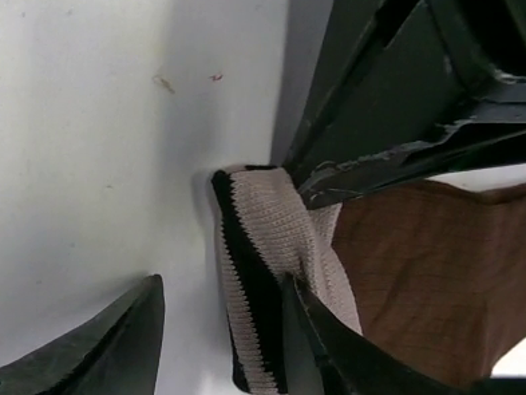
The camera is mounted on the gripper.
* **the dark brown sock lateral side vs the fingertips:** Right.
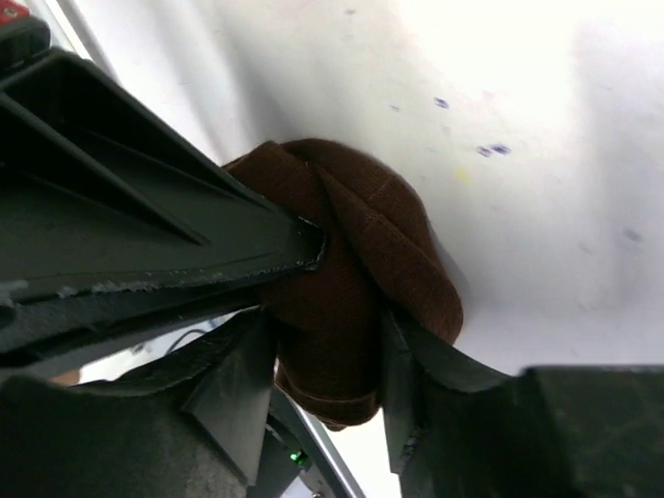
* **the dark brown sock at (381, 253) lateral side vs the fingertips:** Right.
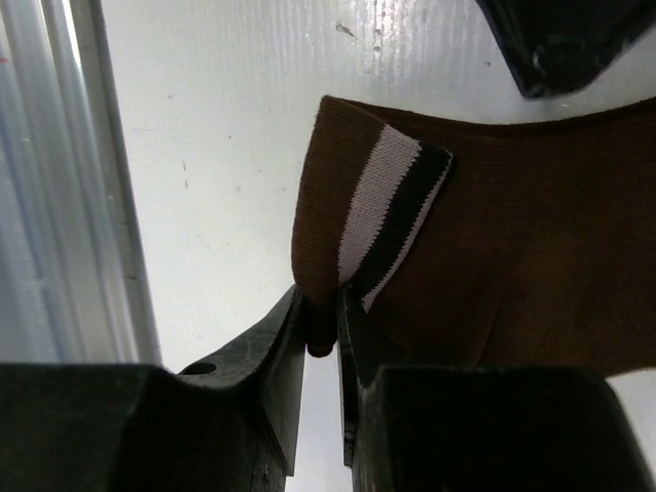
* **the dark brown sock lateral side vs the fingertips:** Right.
